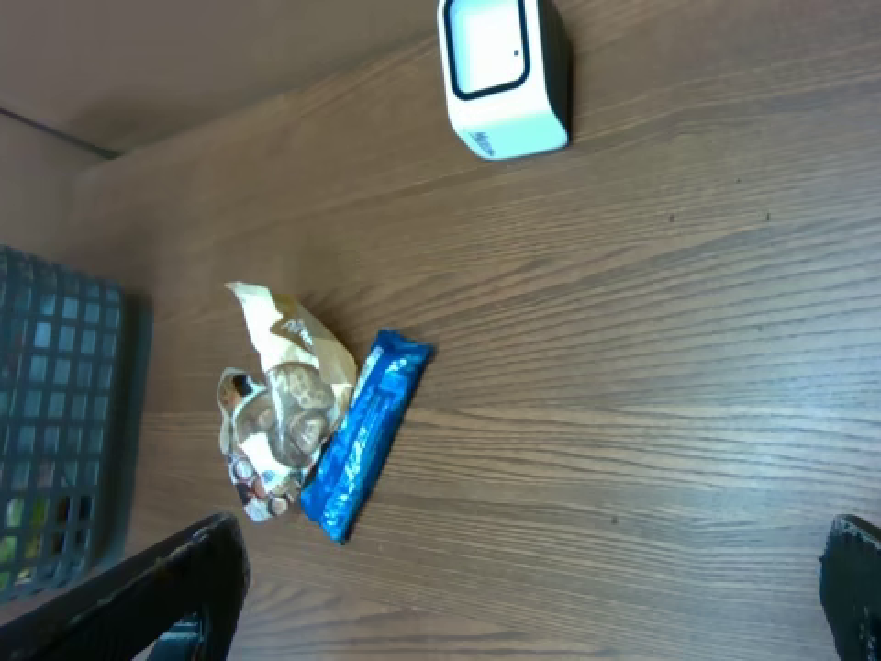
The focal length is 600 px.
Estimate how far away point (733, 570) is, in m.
0.374
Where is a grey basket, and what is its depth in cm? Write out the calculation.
Pixel: (44, 412)
Edges: (47, 263), (47, 588)
Span in the image = 588 − 263 = 325 px
True span ≈ 34.7 cm
Distance = focal length × true span ÷ span in the image = 600 × 34.7 ÷ 325 = 64.1 cm
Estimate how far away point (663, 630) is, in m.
0.388
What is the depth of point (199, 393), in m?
0.678
